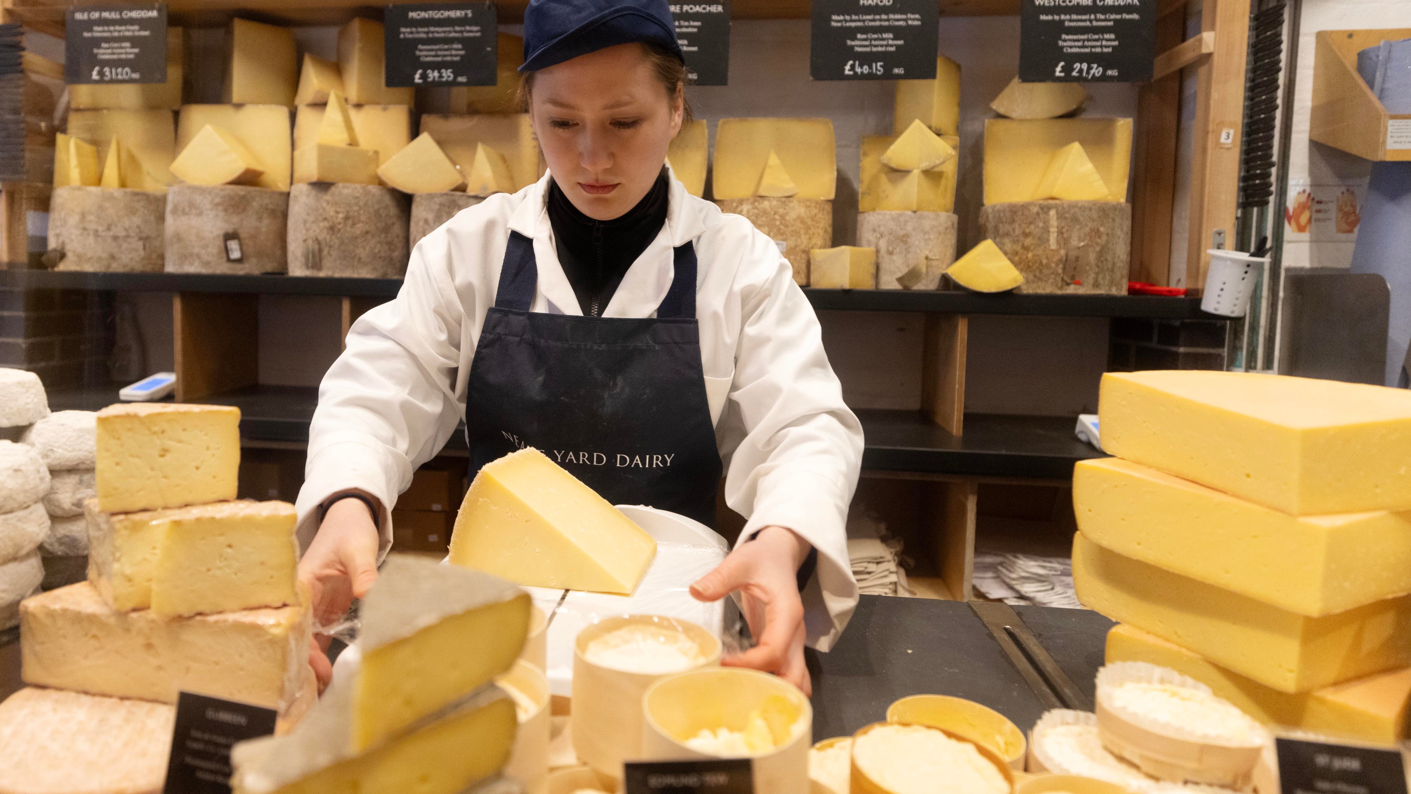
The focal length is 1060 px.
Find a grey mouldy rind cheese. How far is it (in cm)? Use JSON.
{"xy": [348, 231], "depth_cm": 206.4}
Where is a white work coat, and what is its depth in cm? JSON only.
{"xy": [736, 347], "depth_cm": 136.1}
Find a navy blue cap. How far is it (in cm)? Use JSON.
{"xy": [595, 17], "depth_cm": 109.0}
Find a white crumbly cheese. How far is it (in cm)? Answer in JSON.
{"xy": [930, 768], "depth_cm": 71.0}
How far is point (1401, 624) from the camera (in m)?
0.829
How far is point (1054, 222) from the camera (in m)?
1.897
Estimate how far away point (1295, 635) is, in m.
0.789
